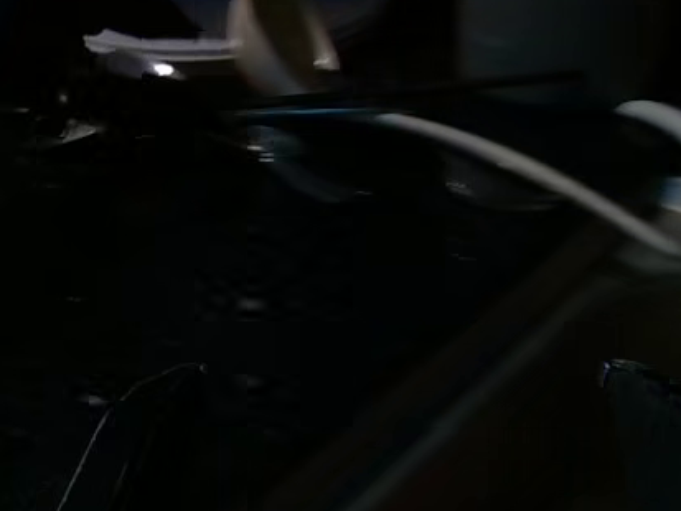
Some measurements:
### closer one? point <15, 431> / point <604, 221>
point <15, 431>

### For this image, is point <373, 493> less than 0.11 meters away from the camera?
no

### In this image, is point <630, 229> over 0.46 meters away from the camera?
no

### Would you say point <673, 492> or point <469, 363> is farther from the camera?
point <469, 363>

